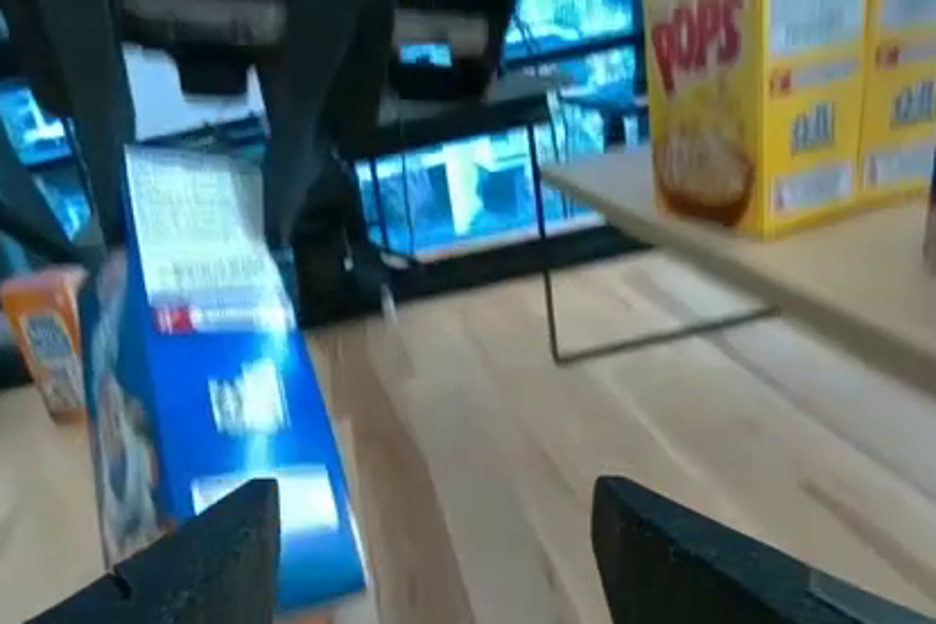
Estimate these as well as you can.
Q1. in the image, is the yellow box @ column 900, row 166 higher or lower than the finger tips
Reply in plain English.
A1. The yellow box @ column 900, row 166 is higher in the image.

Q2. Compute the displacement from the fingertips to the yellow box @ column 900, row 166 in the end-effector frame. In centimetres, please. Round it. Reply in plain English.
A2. Roughly 19 centimetres to the right, 3 centimetres up and 20 centimetres forward.

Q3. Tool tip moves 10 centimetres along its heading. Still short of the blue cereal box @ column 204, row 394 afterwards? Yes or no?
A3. No

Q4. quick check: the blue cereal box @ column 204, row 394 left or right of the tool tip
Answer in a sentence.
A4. Pretty sure it's left.

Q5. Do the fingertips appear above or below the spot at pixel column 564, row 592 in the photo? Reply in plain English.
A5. The fingertips appear above the spot at pixel column 564, row 592 in the photo.

